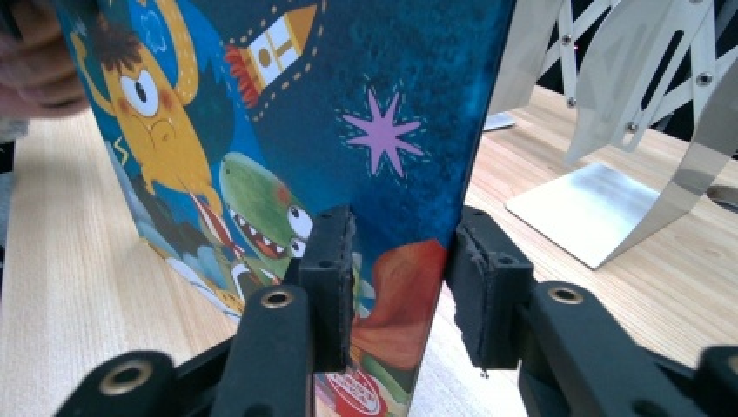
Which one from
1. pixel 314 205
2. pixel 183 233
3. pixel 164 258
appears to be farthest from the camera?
pixel 164 258

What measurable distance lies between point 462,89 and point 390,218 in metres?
0.036

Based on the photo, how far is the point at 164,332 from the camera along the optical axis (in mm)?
212

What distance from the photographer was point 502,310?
0.076 meters

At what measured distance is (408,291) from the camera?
0.102 m

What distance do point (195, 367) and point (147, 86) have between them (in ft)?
0.533

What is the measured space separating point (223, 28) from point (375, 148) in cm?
6.8

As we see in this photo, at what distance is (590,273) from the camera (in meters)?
0.257

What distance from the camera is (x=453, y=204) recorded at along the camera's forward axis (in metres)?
0.084

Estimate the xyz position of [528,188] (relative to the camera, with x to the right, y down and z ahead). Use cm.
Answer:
(14.1, -1.7, 33.4)

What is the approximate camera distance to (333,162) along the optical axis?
10.6cm

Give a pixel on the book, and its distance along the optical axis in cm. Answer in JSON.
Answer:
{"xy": [348, 131], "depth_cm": 9.5}

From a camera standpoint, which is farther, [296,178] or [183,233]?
[183,233]

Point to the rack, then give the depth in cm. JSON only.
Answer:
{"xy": [629, 131], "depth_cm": 34.2}

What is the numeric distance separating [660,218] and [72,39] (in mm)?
393

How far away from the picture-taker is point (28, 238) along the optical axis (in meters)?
0.268

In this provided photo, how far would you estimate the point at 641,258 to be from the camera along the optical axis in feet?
0.887

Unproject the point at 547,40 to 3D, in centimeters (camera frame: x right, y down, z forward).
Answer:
(19.2, -18.0, 40.3)
